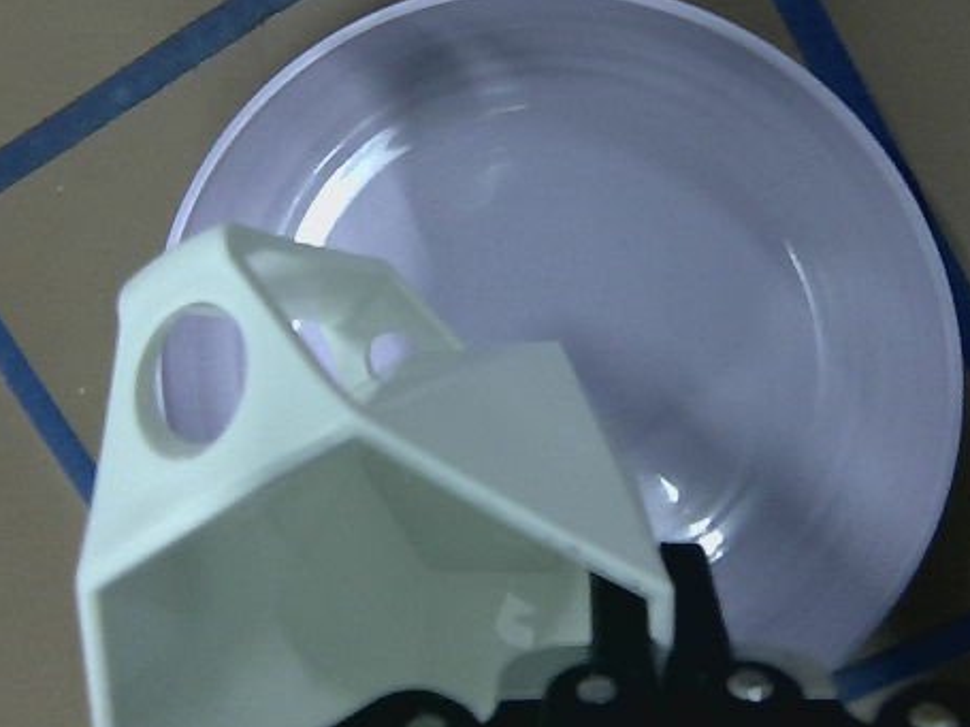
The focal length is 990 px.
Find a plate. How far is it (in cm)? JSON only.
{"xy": [747, 259], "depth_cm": 24.9}
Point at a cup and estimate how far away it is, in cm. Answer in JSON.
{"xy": [352, 546], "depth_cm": 20.4}
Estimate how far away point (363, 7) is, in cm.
25.2
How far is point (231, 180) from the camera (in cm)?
24.5
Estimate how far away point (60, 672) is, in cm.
30.0
